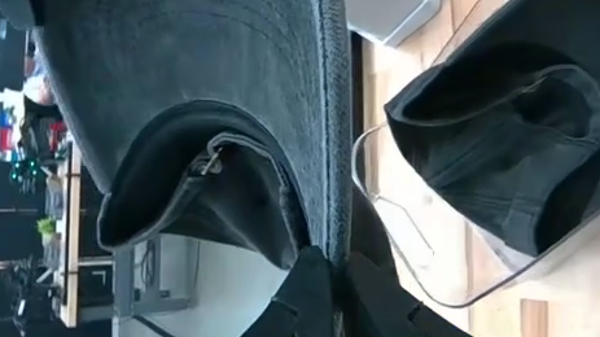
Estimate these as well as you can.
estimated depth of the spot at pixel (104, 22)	6.9 inches
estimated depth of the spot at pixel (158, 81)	7.3 inches
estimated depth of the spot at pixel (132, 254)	106.5 inches
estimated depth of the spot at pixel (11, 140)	135.6 inches
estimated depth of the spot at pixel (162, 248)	116.0 inches
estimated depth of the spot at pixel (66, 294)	91.4 inches
